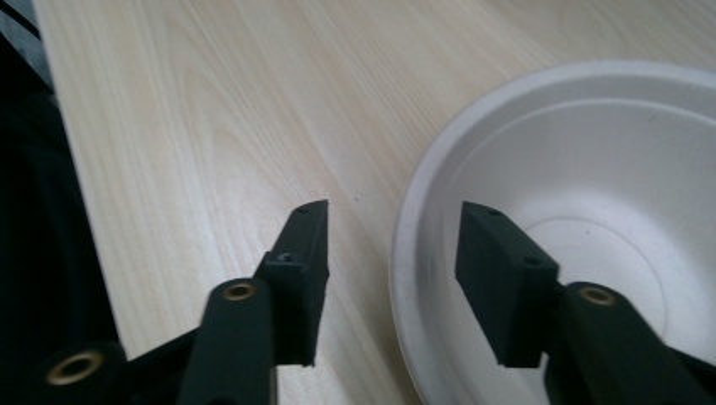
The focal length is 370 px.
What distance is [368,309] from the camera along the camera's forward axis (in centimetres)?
13.7

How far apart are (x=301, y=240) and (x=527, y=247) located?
46mm

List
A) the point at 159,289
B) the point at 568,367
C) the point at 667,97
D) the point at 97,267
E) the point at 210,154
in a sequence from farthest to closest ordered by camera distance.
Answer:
the point at 97,267
the point at 210,154
the point at 159,289
the point at 667,97
the point at 568,367

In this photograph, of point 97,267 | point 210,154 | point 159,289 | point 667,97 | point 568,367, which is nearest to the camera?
point 568,367

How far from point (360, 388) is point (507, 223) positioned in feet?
0.27

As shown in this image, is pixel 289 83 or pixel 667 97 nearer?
pixel 667 97

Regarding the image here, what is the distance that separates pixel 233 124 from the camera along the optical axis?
174 millimetres

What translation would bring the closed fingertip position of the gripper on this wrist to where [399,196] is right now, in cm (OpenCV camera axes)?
(0.8, -0.9, 4.0)

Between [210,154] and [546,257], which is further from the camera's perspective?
[210,154]

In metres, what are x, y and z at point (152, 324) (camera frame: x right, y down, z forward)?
(-0.080, 0.048, 0.143)

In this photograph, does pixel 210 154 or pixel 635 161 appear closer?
pixel 635 161

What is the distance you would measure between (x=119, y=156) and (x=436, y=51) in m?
0.16

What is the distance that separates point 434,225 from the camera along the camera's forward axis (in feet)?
0.35

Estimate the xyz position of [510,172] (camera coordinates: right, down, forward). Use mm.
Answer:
(54, -10, 130)

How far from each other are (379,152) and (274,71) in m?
0.07

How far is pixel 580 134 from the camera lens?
0.12 m

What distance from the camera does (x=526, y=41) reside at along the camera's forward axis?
17.5 centimetres

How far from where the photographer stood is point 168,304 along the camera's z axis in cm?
14.5

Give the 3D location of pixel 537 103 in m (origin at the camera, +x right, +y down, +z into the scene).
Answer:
(0.058, -0.032, 0.117)

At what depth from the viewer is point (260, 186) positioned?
160 millimetres

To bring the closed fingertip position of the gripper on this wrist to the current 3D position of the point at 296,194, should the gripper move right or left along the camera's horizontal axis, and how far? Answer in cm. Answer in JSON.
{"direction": "left", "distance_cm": 3.5}

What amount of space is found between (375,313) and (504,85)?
90mm

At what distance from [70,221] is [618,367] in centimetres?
28.1

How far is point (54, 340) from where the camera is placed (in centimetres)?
19.9

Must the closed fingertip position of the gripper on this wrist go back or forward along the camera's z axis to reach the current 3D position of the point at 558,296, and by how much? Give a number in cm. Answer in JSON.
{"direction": "back", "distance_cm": 4.6}

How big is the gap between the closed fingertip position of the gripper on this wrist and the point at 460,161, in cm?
3.0

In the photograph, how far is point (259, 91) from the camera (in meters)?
0.18
